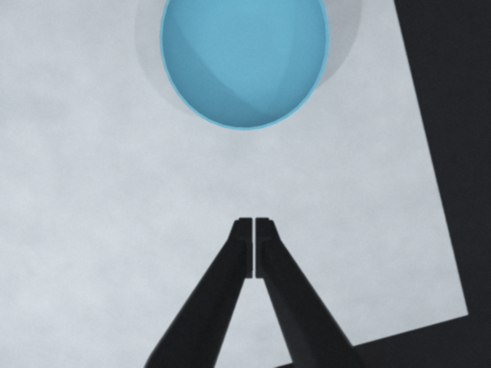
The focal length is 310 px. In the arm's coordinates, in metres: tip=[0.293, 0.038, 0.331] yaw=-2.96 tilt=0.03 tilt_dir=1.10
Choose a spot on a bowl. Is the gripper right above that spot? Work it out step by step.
Bowl: at (244, 57)
Where the gripper would land: (257, 136)
Gap right in the image ≈ -0.014 m
Gap up in the image ≈ 0.091 m
Image right, in the arm's axes = (cos(yaw), sin(yaw)) = (cos(-2.96), sin(-2.96)) = (-0.984, -0.181)
Image up, in the arm's axes = (-sin(yaw), cos(yaw)) = (0.181, -0.984)
Move = gap right × image right + gap up × image up = -0.014 × (-0.984, -0.181) + 0.091 × (0.181, -0.984) = (0.030, -0.087) m
New position = tip + move = (0.293, 0.038) + (0.030, -0.087) = (0.323, -0.049) m
Length of the move = √(0.030² + (-0.087)²) = 0.092 m
Lined up (within 0.02 m)? 0.092 ≥ 0.02, so no
